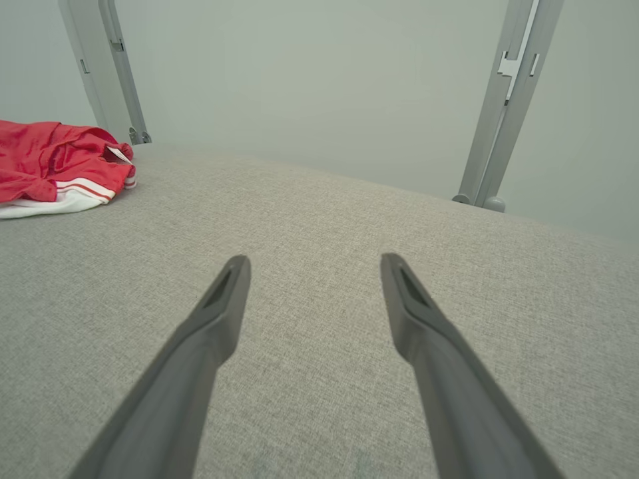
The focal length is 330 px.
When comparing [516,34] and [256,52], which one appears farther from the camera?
[256,52]

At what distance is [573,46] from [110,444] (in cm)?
71.9

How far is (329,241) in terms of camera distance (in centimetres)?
30.2

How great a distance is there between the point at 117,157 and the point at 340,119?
1.538ft

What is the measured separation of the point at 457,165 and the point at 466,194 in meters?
0.07

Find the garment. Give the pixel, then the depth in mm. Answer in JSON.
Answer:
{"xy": [28, 166], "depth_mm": 378}

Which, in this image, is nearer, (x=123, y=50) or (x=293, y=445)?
(x=293, y=445)

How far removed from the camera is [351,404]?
18.1 cm

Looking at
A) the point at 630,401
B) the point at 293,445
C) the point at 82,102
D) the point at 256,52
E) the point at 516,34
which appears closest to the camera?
the point at 293,445

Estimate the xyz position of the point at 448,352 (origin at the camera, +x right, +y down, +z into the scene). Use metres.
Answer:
(0.028, 0.025, 0.073)

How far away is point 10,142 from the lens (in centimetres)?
38.4

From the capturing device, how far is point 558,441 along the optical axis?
16.7cm

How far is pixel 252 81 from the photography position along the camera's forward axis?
788mm

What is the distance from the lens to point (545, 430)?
0.562ft

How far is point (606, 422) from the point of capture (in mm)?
175

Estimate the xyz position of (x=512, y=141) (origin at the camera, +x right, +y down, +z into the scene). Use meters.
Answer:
(0.359, -0.184, 0.622)

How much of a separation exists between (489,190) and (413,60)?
30.0cm

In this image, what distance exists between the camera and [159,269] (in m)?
0.27
